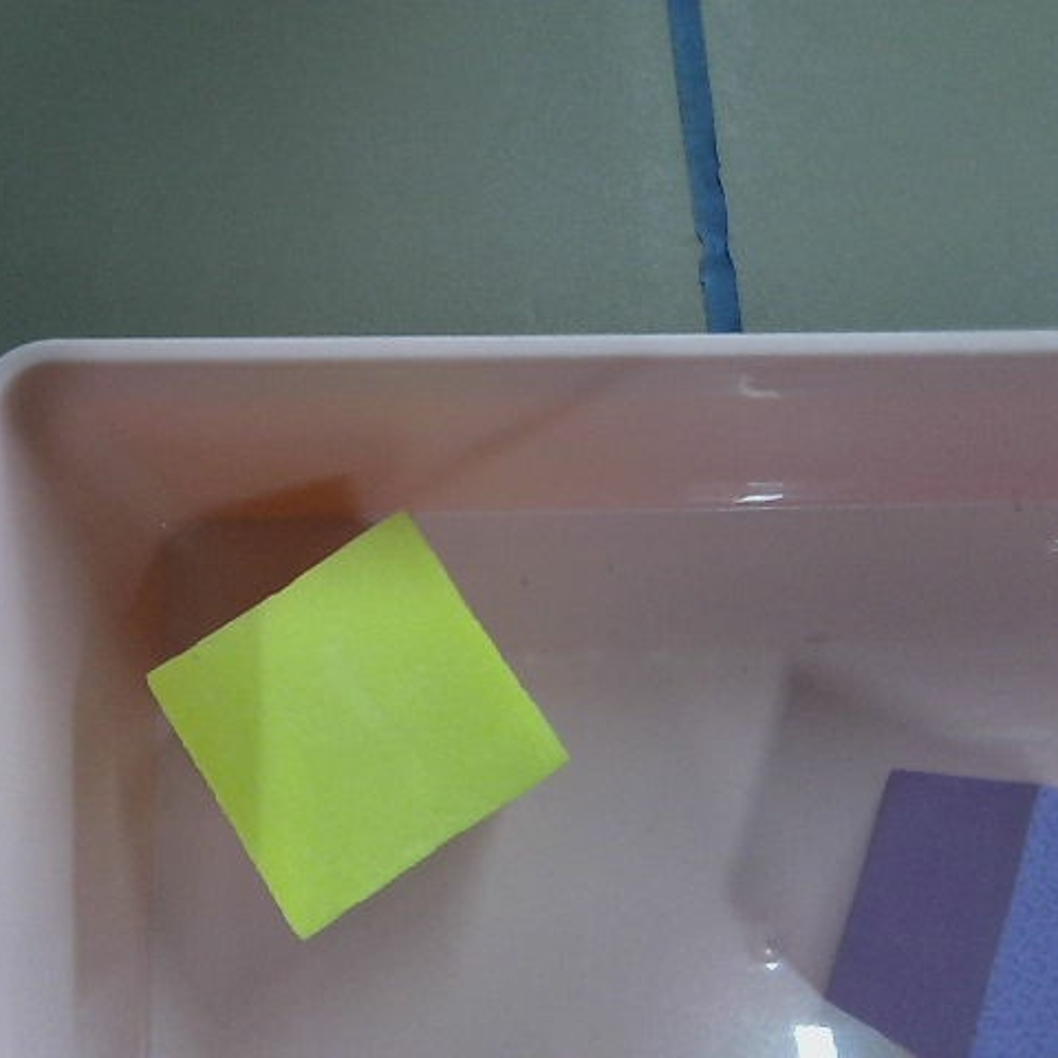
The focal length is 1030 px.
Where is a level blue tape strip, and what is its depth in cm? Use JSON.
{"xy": [688, 34], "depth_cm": 30.5}
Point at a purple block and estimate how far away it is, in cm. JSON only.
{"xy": [977, 953], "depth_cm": 20.3}
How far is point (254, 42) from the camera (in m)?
0.300
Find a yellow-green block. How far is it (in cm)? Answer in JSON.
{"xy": [355, 721], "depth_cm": 20.6}
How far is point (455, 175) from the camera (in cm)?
29.4
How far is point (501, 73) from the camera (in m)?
0.301
